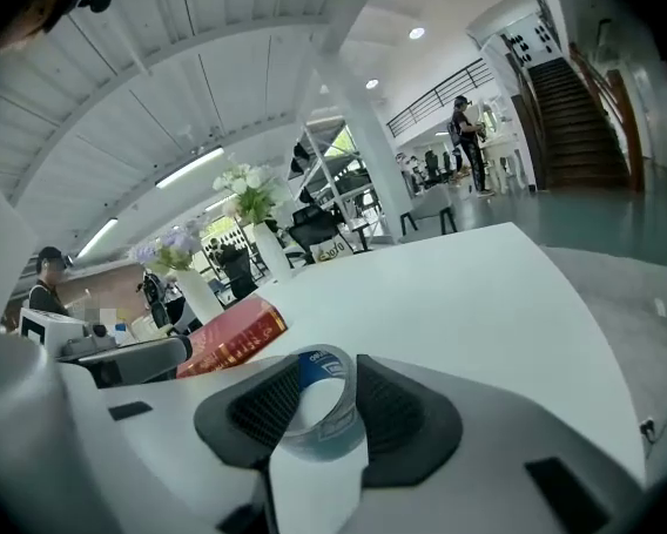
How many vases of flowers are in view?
There are two vases of flowers.
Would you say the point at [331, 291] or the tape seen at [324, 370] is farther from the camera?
point at [331, 291]
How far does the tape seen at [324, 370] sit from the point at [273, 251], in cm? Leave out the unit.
45.6
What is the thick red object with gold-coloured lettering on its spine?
It is a book.
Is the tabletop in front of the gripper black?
No, the tabletop is white.
